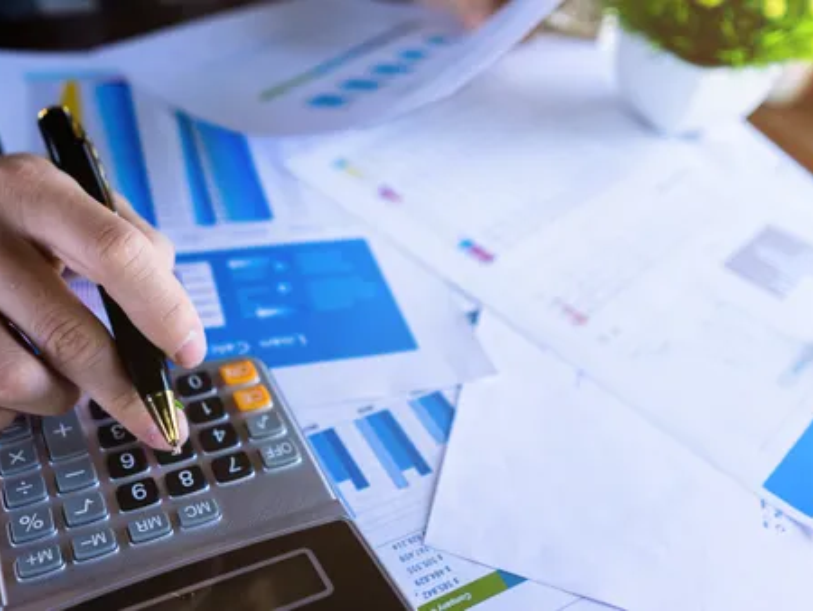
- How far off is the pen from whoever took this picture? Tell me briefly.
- The camera is 39.3 centimetres from the pen.
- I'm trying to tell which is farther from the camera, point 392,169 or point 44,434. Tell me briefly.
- Point 392,169 sits farther back.
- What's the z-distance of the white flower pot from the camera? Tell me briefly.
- Looks like 58.2 centimetres.
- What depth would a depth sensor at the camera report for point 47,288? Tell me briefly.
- The depth is 39.6 centimetres.
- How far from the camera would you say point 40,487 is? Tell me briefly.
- Point 40,487 sits about 37.6 centimetres away.
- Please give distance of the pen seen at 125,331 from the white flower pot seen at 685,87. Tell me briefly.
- About 34.5 centimetres, straight-line.
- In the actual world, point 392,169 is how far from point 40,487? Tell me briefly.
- It comes to 27.7 centimetres.
